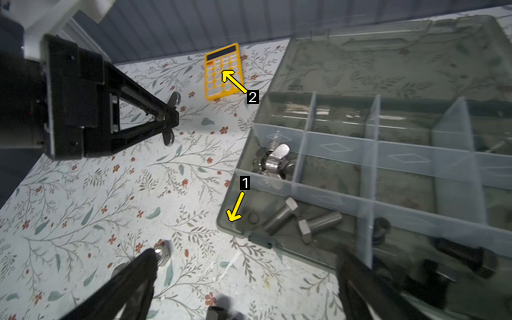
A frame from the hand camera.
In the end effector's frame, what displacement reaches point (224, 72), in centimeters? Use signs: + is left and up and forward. [+4.4, +6.3, +36.4]
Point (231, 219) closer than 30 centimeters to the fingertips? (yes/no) yes
